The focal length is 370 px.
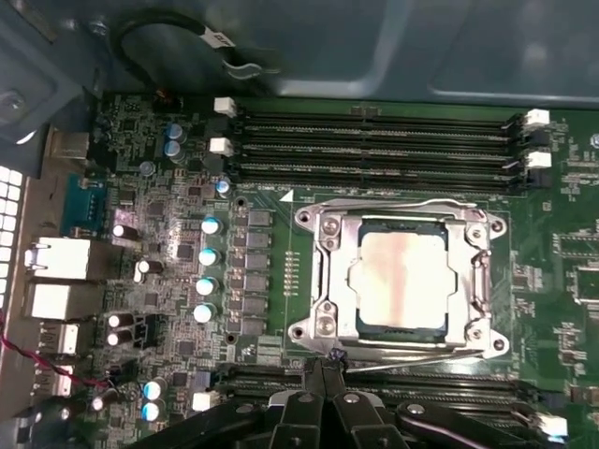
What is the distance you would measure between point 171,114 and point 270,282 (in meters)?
0.103

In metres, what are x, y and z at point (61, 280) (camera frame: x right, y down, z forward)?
(-0.102, 0.022, 0.158)

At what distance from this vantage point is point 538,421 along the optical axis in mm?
156

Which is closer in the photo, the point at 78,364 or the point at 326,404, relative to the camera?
the point at 326,404

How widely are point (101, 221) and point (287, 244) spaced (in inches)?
3.77

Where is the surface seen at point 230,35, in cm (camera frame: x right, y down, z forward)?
(-2.8, -8.1, 15.3)

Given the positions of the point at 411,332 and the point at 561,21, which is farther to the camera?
the point at 411,332

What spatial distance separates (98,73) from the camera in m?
0.156

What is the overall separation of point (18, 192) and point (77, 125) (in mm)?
49

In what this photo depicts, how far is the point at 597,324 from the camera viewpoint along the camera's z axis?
0.573 ft

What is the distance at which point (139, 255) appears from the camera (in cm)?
18.6

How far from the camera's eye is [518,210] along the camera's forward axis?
0.601ft

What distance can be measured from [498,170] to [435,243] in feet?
0.166

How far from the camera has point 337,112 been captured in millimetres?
192

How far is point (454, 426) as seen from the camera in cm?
9.8

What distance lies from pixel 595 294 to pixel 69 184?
260 mm

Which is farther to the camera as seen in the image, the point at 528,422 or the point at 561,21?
the point at 528,422

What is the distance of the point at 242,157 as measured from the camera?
18.5cm

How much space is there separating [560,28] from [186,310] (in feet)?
0.641

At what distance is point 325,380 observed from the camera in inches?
5.14

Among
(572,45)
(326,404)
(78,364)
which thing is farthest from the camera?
(78,364)

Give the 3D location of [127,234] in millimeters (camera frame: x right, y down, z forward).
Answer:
(-83, 2, 179)

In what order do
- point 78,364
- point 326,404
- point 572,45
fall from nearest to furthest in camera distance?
point 326,404 < point 572,45 < point 78,364
